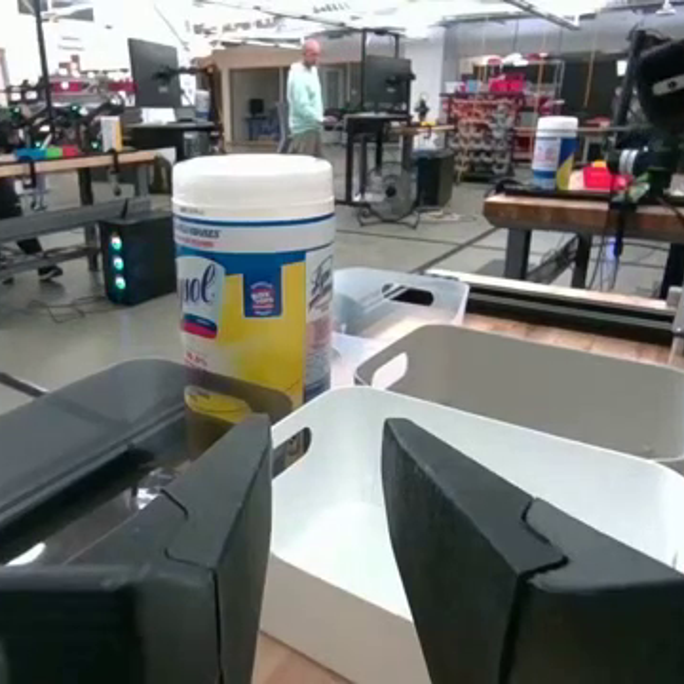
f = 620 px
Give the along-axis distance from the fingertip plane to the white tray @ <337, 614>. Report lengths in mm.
112mm.
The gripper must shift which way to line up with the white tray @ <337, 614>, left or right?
Right.
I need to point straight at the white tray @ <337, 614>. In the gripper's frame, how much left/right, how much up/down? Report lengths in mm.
Right: 14mm, then down: 142mm.
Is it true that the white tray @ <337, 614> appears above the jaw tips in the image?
No.
